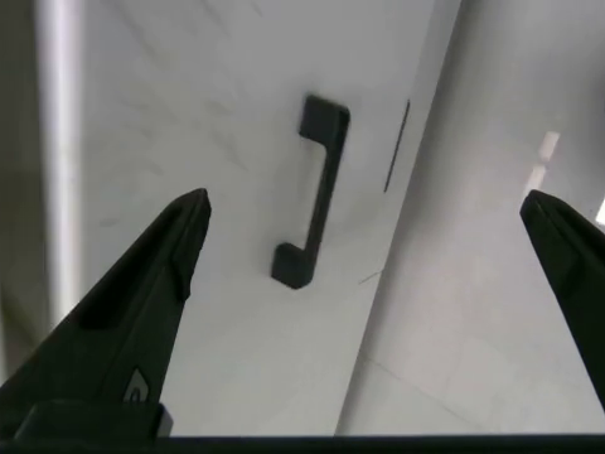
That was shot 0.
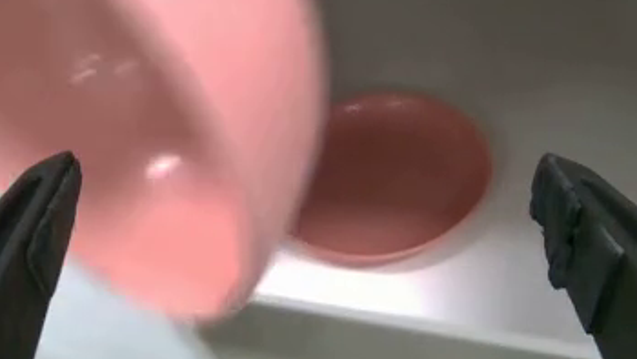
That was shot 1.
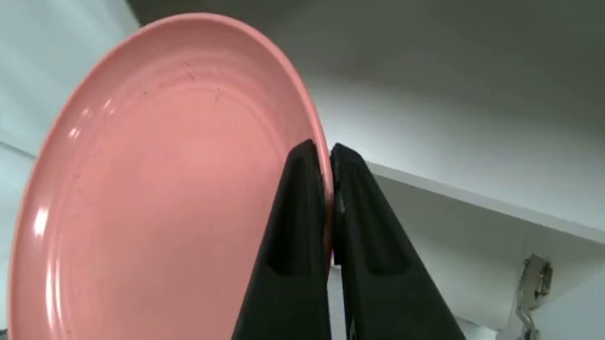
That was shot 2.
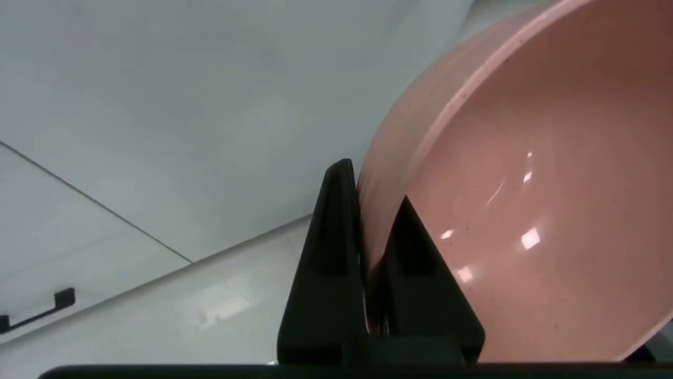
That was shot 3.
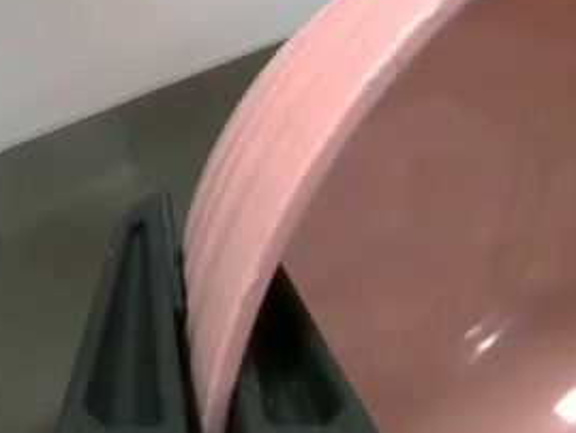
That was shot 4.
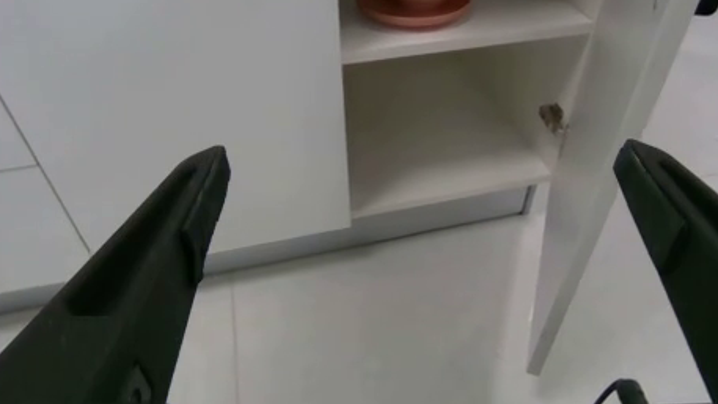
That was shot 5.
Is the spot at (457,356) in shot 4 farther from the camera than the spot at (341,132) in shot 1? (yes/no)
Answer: No
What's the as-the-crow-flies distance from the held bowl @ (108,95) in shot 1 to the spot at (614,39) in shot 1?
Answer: 15.3 inches
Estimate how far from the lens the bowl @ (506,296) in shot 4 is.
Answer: 6.9 inches
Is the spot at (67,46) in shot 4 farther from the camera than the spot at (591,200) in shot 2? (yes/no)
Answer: No
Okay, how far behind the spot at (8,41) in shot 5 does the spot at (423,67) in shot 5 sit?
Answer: 21.0 inches
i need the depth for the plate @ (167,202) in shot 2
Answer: 6.3 inches
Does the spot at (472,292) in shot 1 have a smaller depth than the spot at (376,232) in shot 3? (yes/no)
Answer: No
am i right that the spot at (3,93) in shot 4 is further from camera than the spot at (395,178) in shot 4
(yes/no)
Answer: No
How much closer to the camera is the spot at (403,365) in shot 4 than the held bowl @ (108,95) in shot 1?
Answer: 2.3 inches
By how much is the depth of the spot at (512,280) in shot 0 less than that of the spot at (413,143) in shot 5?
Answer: 15.3 inches
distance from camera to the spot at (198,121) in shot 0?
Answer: 9.6 inches
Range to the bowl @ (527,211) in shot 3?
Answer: 6.8 inches
